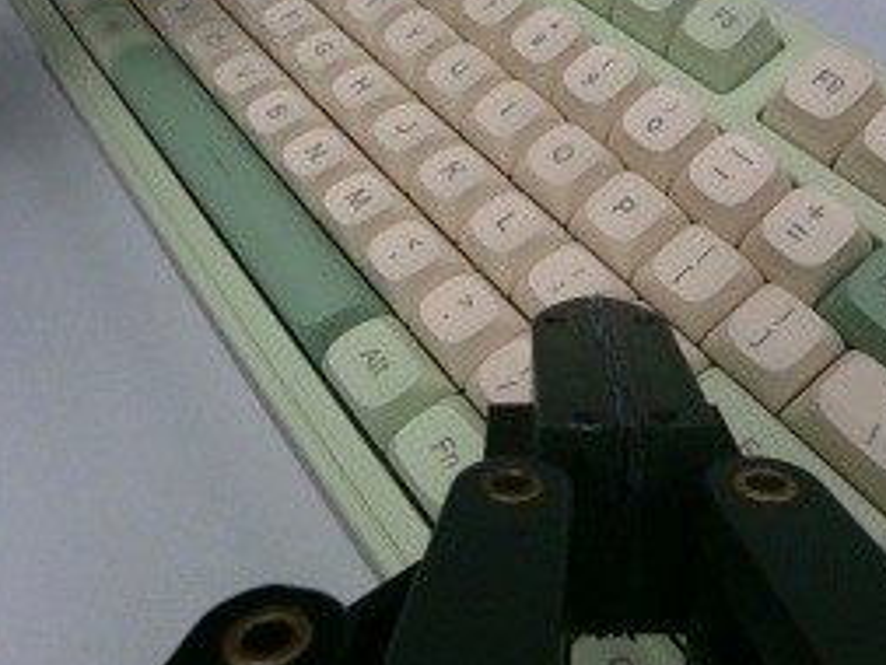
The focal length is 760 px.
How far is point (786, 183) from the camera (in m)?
0.149
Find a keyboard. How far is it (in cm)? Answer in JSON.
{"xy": [453, 117], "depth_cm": 17.7}
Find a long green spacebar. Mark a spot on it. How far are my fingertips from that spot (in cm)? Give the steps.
Where the fingertips would meet: pixel (587, 355), depth ≈ 11.2 cm
Long green spacebar: pixel (323, 302), depth ≈ 15.2 cm
Ahead = object depth - fingertip depth = 15.2 - 11.2 = 4.0 cm
Right of the fingertips ≈ -5.0 cm
Down from the fingertips ≈ -0.8 cm
Straight-line distance = sqrt(ahead^2 + right^2 + down^2) = sqrt(4.0^2 + (-5.0)^2 + (-0.8)^2) = 6.5 cm
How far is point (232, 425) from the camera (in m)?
0.169
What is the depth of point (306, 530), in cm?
15.4
